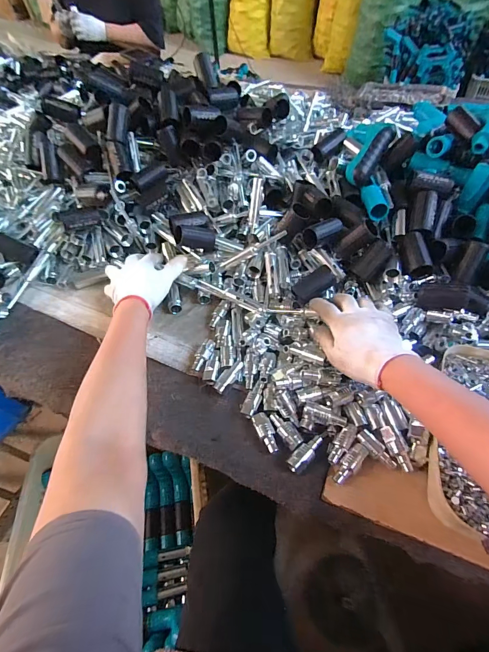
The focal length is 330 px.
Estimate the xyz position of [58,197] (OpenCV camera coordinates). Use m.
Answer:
(-0.353, -0.242, 0.650)

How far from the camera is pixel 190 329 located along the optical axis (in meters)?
0.527

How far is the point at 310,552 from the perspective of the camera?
32.76 inches

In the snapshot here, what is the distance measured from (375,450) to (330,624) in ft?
2.315

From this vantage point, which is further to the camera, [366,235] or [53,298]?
[53,298]

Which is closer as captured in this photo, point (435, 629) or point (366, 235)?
point (366, 235)

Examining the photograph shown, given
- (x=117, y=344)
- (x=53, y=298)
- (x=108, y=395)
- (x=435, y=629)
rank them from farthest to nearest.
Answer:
(x=435, y=629)
(x=53, y=298)
(x=117, y=344)
(x=108, y=395)

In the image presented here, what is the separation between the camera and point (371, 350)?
0.354 m

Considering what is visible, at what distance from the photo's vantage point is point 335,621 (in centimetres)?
75.7

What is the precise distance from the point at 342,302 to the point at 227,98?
0.502 m

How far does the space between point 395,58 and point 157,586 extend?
2.561 m

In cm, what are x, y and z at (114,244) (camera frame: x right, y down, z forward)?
(-23.8, -14.7, 61.8)

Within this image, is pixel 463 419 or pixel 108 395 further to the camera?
pixel 108 395

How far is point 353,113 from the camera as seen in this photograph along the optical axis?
944 millimetres

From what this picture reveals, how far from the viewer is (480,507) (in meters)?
0.296

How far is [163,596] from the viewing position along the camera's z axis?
63.9cm

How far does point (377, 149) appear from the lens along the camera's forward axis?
21.68 inches

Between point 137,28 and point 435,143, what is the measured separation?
164.4 cm

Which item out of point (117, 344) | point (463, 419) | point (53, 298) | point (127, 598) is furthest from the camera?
point (53, 298)

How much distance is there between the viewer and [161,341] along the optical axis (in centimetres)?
51.4

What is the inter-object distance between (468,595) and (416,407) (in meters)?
0.653

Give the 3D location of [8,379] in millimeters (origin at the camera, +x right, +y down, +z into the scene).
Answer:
(-352, 81, 497)

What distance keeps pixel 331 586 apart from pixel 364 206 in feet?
2.940
